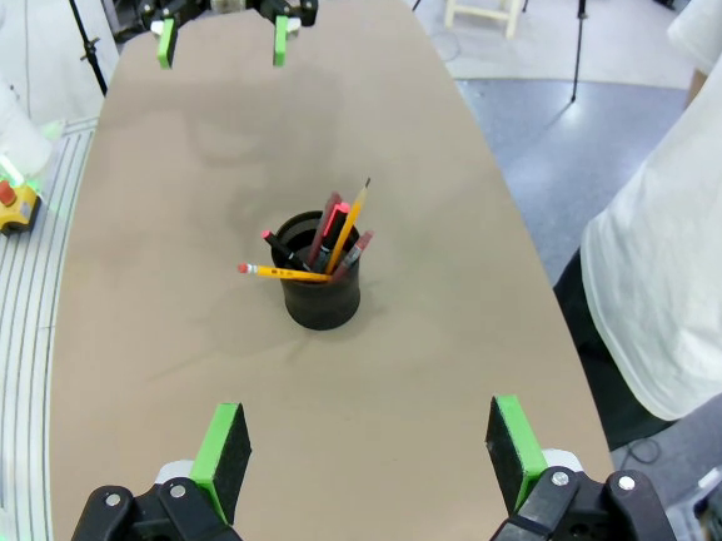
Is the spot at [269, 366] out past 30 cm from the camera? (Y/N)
Y
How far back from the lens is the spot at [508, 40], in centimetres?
approx. 249.5 cm
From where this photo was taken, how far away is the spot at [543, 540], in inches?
approx. 2.8 in
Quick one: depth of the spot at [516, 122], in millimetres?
approx. 2073 mm
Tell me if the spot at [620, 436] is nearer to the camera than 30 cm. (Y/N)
N
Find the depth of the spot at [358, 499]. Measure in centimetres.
approx. 38.9 cm
